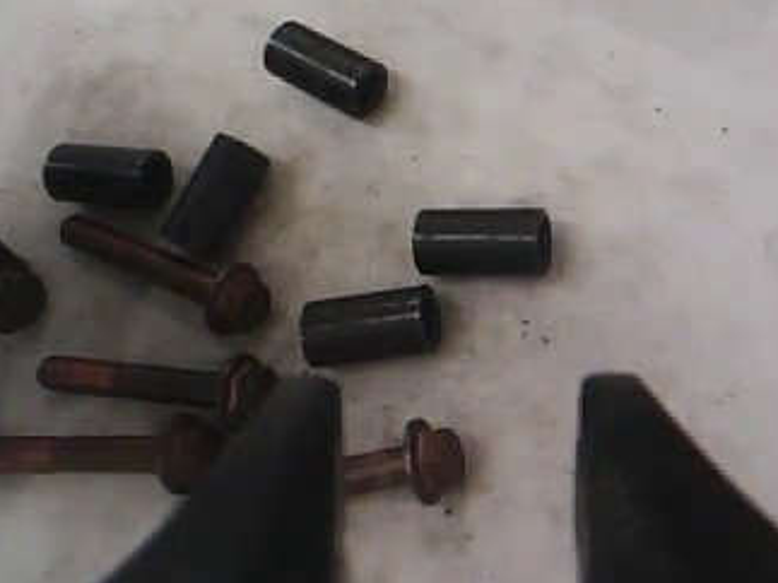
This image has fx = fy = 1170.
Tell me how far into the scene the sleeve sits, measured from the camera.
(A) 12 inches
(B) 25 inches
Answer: A
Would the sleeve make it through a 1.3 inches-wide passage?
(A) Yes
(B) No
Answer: A
